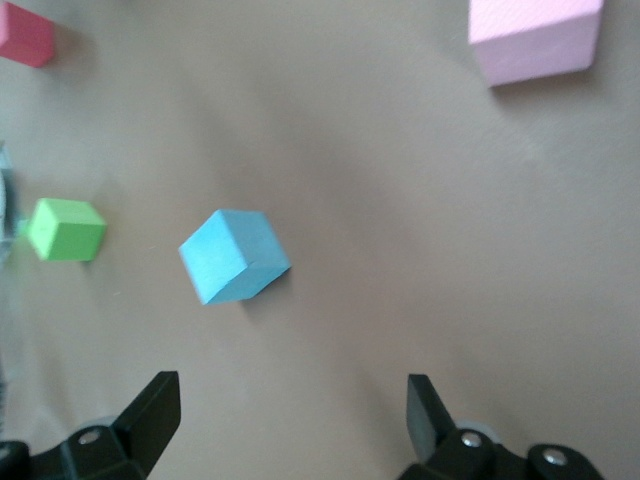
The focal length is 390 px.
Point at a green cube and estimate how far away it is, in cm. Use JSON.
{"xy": [67, 229], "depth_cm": 49.6}
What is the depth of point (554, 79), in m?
0.246
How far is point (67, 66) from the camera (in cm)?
60.3
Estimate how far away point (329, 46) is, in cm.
34.0
